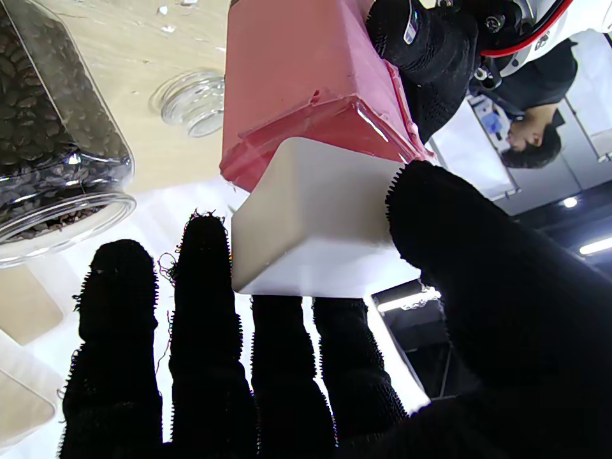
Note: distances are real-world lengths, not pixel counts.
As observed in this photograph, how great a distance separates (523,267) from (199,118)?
40.8 centimetres

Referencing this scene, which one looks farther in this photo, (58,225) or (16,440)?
(16,440)

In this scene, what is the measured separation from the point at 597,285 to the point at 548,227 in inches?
188.39

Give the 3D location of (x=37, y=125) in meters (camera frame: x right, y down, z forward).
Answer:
(-0.139, -0.054, 0.173)

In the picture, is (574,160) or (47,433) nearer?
(47,433)

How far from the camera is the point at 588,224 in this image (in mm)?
3747

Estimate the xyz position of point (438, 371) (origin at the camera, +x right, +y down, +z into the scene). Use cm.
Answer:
(147.0, 157.7, 394.3)

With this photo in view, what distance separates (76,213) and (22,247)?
0.126 ft

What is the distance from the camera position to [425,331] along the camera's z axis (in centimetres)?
426.7

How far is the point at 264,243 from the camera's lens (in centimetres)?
9.5

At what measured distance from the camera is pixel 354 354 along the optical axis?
119 mm

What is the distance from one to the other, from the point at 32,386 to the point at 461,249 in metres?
0.534

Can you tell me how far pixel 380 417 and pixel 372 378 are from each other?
12 millimetres

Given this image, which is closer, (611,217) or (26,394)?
(26,394)

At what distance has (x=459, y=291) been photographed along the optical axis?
6.3 centimetres

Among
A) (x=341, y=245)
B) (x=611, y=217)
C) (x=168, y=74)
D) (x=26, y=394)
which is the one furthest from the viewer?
(x=611, y=217)

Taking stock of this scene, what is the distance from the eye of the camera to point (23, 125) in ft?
0.555

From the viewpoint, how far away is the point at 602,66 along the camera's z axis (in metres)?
2.313

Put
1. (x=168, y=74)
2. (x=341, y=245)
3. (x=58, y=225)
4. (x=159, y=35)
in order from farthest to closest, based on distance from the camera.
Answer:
(x=168, y=74) → (x=159, y=35) → (x=58, y=225) → (x=341, y=245)

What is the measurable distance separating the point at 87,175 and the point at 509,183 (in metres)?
4.541

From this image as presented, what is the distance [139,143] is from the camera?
1.582 feet

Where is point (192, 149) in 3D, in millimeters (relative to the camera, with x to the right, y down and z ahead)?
(-204, -144, 617)

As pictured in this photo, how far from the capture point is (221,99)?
0.410m
